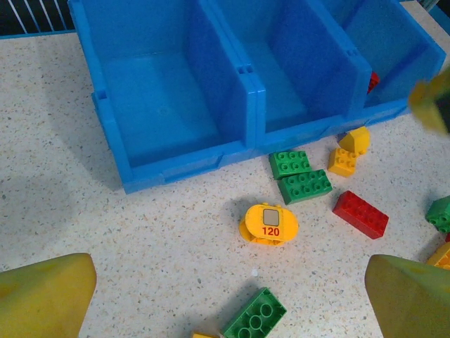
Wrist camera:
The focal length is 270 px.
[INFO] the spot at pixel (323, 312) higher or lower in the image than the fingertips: lower
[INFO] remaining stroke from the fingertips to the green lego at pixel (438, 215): 9 inches
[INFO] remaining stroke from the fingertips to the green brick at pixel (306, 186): 9 inches
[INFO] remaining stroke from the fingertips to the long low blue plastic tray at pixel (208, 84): 13 inches
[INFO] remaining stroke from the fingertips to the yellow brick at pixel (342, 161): 11 inches
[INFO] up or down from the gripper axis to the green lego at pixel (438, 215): down
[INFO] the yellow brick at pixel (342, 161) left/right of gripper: right
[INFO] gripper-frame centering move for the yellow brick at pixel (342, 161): 6 inches right, 4 inches down
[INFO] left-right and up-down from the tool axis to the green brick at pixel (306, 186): 4 inches right, 4 inches down
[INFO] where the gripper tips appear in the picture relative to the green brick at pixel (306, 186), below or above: below
